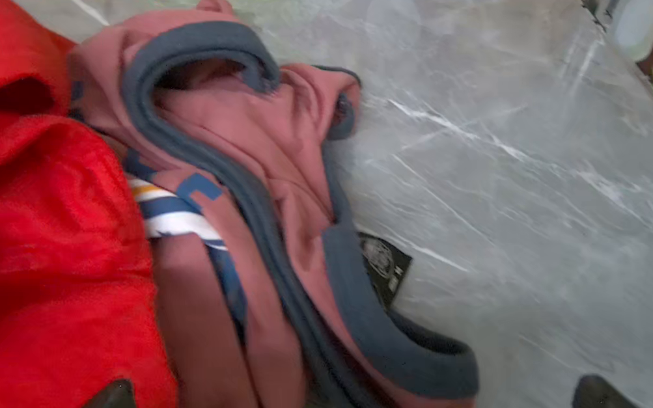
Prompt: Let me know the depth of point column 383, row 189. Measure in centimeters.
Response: 26.9 centimeters

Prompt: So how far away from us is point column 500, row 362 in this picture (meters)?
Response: 0.207 meters

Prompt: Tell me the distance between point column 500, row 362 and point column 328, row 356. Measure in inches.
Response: 3.3 inches

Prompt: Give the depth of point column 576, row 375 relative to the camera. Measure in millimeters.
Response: 203 millimeters

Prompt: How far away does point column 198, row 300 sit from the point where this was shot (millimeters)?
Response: 175 millimeters

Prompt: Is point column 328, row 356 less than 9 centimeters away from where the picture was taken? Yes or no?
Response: no

